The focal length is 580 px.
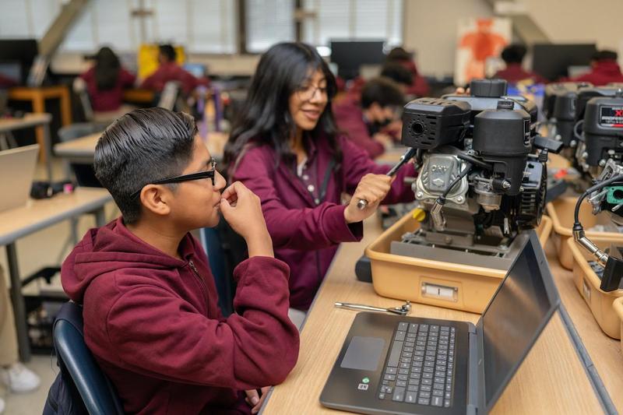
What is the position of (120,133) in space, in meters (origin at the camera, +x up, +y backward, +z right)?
(0.14, -1.09, -0.36)

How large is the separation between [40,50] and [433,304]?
7584mm

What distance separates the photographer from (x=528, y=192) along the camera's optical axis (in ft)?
4.27

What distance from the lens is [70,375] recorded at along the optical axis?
100 centimetres

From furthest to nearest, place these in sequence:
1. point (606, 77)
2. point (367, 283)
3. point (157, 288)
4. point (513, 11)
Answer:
point (513, 11) > point (606, 77) > point (367, 283) > point (157, 288)

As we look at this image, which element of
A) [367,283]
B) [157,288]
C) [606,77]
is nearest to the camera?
[157,288]

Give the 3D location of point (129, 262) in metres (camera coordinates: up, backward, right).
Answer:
(-0.10, -1.04, -0.33)

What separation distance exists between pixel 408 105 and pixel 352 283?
19.4 inches

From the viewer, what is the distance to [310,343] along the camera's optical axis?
1.18m

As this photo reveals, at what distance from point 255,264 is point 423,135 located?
0.44 meters

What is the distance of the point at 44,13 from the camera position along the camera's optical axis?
25.4ft

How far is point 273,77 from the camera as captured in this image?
1767 millimetres

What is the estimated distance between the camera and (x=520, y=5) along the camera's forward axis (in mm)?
6105

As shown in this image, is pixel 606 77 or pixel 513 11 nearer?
pixel 606 77

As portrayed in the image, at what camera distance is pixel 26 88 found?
21.4 feet

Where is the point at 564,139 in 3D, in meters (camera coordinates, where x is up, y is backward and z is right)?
(0.20, -1.68, 0.74)

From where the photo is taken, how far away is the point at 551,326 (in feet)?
4.08

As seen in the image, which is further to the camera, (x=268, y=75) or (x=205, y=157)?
(x=268, y=75)

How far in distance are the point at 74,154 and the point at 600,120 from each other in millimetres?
2951

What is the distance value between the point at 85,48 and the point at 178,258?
7.36 m

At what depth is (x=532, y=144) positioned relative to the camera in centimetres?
131

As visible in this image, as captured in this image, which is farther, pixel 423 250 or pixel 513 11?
pixel 513 11

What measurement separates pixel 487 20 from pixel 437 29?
67 cm
